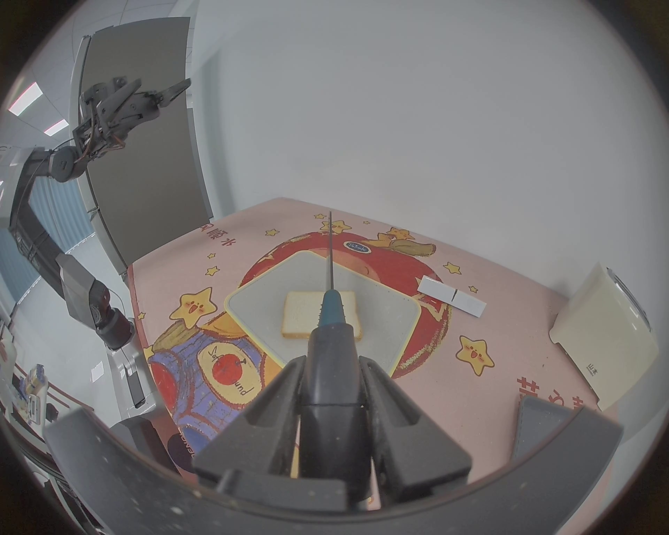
(1) nearer the camera? pixel x=489, y=260 or pixel x=275, y=311
Solution: pixel x=275, y=311
(2) Range to pixel x=407, y=125, in millimetres?
Solution: 340 mm
(3) What distance is pixel x=386, y=118 from the camera at, in millimetres?
Solution: 354 mm
(4) Can you measure pixel x=224, y=344 to pixel x=437, y=127, in millimetres?
Solution: 569 mm
(5) Let me know the depth of pixel x=218, y=255. Give it in millimetres.
Solution: 359 mm
(6) Which one is deeper in the image, pixel x=437, y=127 or pixel x=224, y=344?
Solution: pixel x=437, y=127
(7) Not the pixel distance, the real one: how far is pixel x=275, y=311 from pixel x=407, y=125, in millimetres?
Solution: 483 mm
